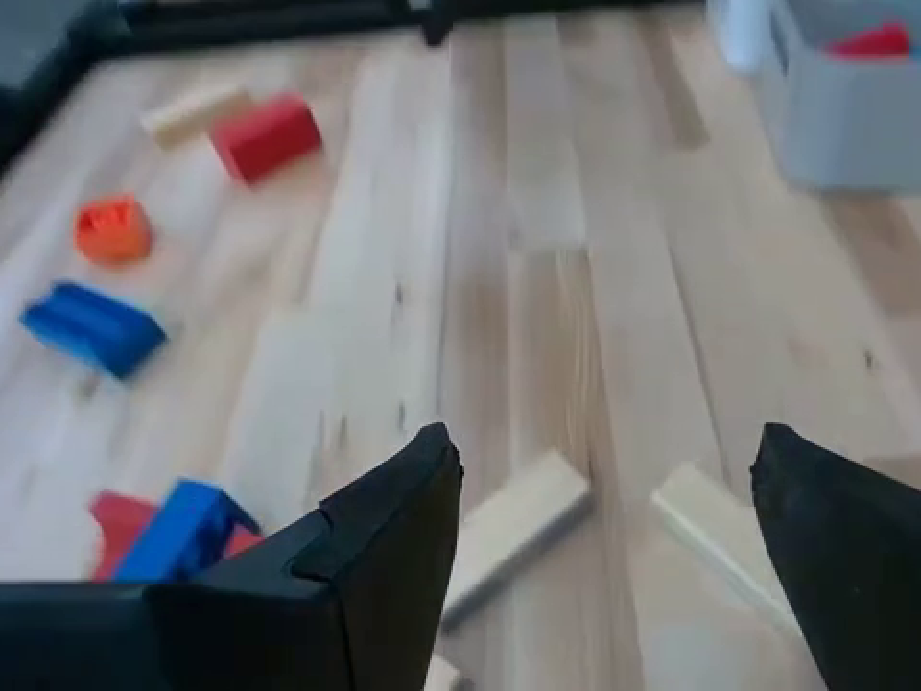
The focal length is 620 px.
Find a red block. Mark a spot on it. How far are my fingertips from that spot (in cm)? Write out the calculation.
Where the fingertips would meet: pixel (604, 460), depth ≈ 11.0 cm
Red block: pixel (269, 135), depth ≈ 40.2 cm
Forward = object depth - fingertip depth = 40.2 - 11.0 = 29.2 cm
Right of the fingertips ≈ -19.1 cm
Down from the fingertips ≈ -16.0 cm
Straight-line distance = √(forward² + right² + down²) = √(29.2² + (-19.1)² + (-16.0)²) = 38.4 cm
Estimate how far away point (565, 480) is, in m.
0.242
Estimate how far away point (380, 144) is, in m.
0.427
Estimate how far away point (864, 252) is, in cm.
32.7
